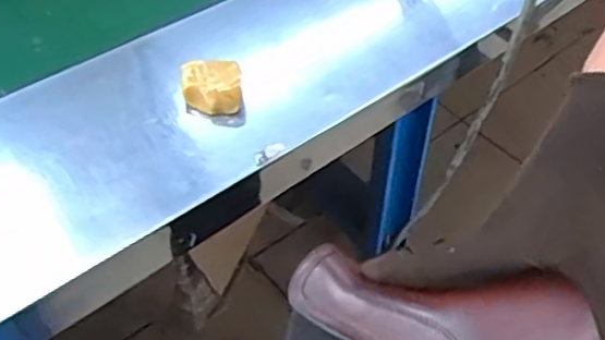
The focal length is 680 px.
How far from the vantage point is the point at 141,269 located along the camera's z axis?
59.0 cm

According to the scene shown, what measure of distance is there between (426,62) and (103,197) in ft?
1.201

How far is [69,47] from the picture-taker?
79.6cm

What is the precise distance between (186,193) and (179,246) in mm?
48

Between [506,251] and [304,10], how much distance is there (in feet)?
1.892

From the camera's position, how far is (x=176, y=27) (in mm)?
752

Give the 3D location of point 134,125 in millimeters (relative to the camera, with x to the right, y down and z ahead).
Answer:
(-158, -42, 655)

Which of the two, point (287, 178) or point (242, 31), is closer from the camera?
point (287, 178)

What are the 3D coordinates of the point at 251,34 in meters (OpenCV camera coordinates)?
(-0.060, -0.160, 0.806)

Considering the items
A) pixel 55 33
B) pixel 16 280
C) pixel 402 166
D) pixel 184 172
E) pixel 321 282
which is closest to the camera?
pixel 321 282

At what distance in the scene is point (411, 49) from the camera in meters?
0.754

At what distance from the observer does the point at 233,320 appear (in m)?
1.312

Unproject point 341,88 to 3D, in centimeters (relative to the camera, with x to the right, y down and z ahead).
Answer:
(4.1, -8.4, 69.9)

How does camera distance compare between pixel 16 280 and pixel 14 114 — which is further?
pixel 14 114

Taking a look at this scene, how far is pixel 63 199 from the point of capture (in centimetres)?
59.5

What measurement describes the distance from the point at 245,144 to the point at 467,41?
303 mm

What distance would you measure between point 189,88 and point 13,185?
176 mm

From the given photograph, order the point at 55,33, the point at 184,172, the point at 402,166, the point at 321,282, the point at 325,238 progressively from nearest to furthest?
the point at 321,282
the point at 184,172
the point at 55,33
the point at 402,166
the point at 325,238

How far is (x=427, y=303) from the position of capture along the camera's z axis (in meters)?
0.347

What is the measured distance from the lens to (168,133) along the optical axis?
64.6 centimetres

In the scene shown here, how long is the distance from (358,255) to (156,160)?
0.857m

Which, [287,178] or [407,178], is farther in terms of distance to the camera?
[407,178]

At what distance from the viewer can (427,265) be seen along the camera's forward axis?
34.5cm
